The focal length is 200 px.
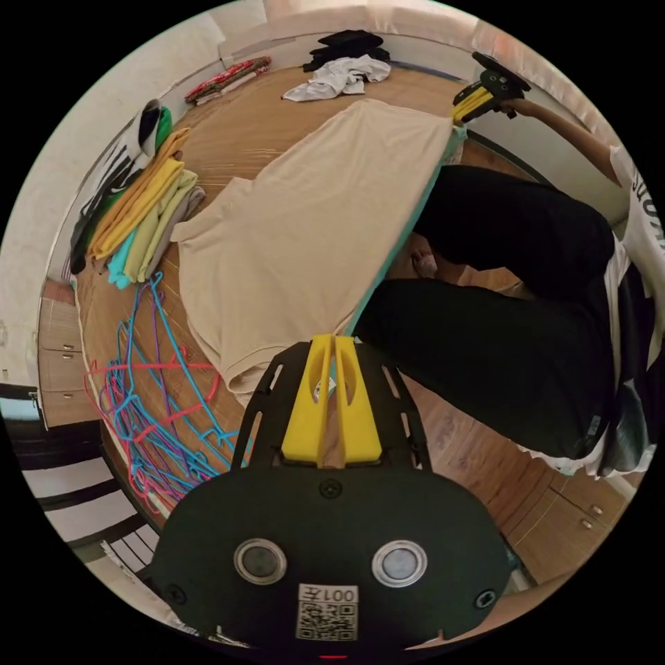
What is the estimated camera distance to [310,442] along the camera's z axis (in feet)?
0.21

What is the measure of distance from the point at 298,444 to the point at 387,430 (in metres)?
0.03

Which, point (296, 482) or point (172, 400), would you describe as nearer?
point (296, 482)

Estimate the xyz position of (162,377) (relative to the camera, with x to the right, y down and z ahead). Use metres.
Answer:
(-0.315, 0.071, 0.266)

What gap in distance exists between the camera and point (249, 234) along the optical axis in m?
0.26

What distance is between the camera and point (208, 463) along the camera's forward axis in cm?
25.7

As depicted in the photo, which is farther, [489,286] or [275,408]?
[489,286]

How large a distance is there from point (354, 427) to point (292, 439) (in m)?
0.02

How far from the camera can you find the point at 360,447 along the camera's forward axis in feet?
0.20

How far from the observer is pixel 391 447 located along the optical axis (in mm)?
62

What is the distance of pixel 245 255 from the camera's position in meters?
0.26

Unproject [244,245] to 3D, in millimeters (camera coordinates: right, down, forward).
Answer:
(-138, -141, 260)

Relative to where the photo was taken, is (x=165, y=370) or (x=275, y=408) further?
(x=165, y=370)

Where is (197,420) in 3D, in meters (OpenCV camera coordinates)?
(-0.235, 0.140, 0.266)

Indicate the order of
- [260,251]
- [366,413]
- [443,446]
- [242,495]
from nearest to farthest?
[242,495] → [366,413] → [260,251] → [443,446]

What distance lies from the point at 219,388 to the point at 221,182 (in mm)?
450

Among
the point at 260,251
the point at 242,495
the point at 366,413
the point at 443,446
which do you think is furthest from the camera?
the point at 443,446

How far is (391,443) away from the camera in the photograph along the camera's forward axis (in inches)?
2.49

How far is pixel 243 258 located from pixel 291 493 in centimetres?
30.2

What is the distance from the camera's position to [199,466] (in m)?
0.24

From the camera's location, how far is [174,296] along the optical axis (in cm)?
30.1

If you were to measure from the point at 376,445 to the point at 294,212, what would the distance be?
294mm

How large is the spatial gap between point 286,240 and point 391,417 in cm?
26.2
